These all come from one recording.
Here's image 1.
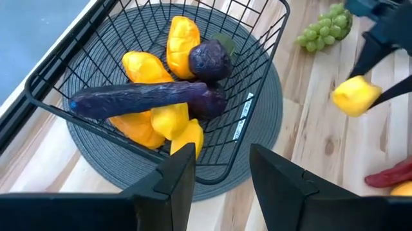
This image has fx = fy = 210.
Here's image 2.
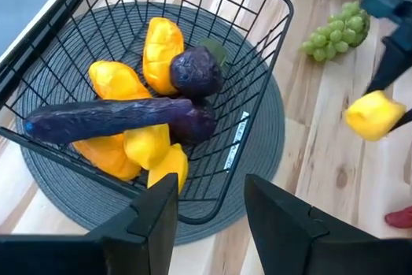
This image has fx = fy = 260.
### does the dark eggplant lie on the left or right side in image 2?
left

